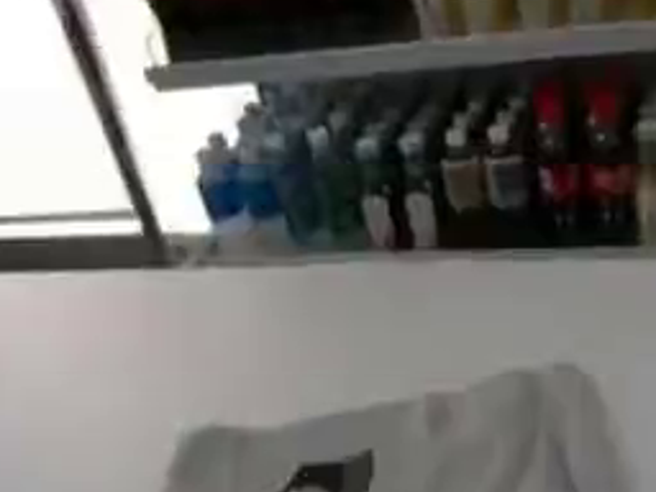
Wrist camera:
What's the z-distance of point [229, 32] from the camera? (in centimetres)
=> roughly 136.7 cm
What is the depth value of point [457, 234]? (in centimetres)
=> roughly 131.7 cm
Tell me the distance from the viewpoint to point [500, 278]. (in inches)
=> roughly 17.2 in
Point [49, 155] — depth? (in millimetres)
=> roughly 2532 mm
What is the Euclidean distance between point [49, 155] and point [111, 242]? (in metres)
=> roughly 0.278 m
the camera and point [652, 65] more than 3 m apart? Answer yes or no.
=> no
